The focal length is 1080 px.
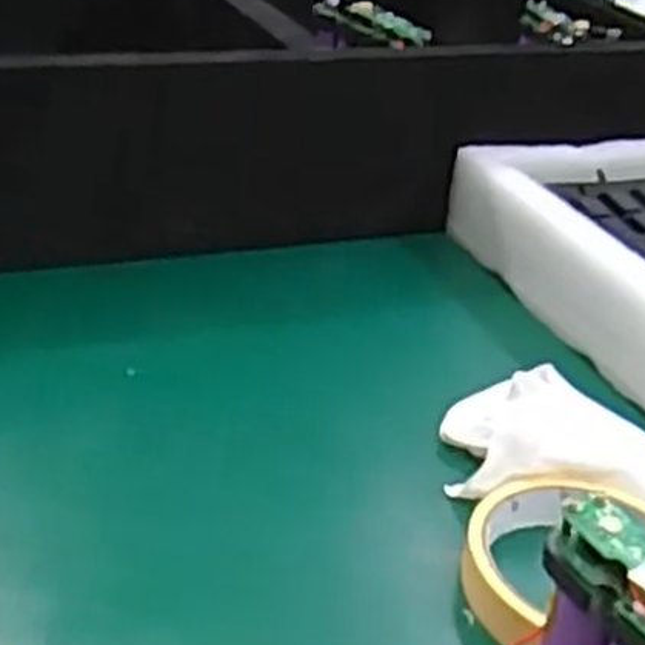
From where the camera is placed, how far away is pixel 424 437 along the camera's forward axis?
1.613 ft

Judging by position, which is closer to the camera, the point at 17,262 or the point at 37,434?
the point at 37,434

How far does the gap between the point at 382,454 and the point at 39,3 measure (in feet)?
1.514

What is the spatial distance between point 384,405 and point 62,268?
0.193 m

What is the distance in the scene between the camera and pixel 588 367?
22.08 inches

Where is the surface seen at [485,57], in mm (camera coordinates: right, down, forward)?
(95, -155, 628)

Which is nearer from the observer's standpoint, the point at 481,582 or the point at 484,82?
the point at 481,582

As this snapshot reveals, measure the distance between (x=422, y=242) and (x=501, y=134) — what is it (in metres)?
0.080

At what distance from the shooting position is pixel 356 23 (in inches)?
28.71

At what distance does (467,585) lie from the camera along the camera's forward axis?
1.333 ft

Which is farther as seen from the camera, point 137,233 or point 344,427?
point 137,233

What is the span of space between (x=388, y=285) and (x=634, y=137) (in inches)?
8.03

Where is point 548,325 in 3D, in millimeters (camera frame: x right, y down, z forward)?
(121, 0, 596)

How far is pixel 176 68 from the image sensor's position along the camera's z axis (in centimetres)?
54.4

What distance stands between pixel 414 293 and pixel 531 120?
14.0cm

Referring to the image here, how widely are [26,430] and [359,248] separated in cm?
24.2

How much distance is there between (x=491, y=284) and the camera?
2.053ft

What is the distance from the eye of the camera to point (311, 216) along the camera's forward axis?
2.095 ft

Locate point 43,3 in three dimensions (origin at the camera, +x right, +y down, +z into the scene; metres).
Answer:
(-0.204, -0.234, 0.759)

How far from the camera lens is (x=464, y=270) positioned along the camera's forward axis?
637 mm

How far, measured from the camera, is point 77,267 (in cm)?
57.8

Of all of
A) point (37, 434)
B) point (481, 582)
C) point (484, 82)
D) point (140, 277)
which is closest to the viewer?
point (481, 582)

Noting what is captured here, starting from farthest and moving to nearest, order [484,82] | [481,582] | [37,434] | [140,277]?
[484,82] → [140,277] → [37,434] → [481,582]
